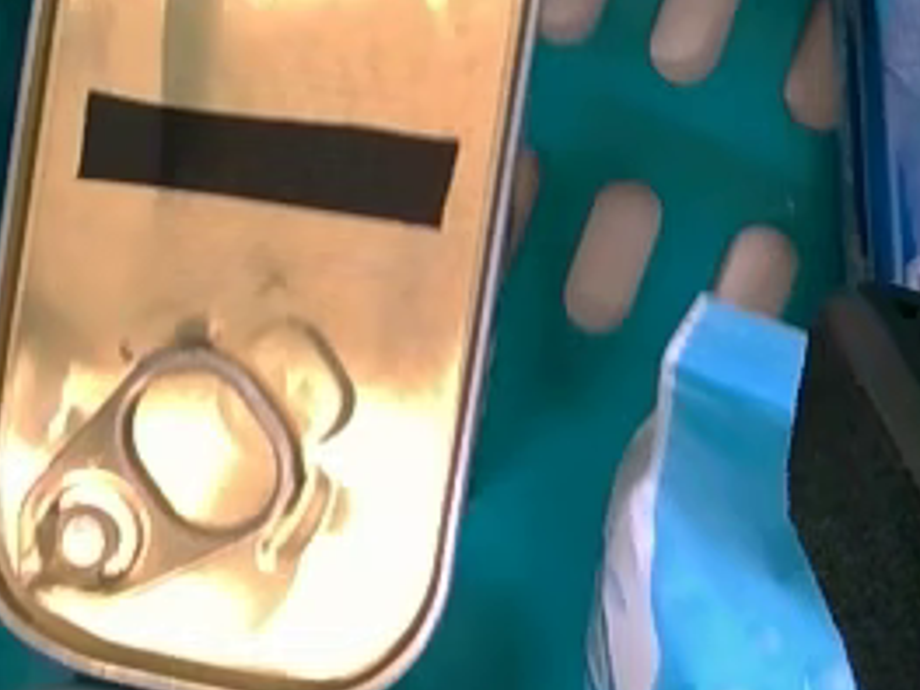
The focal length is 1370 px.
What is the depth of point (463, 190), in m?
0.150
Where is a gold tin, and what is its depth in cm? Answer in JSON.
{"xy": [285, 8], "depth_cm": 15.1}
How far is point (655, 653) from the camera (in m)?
0.148
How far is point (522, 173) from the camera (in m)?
0.197
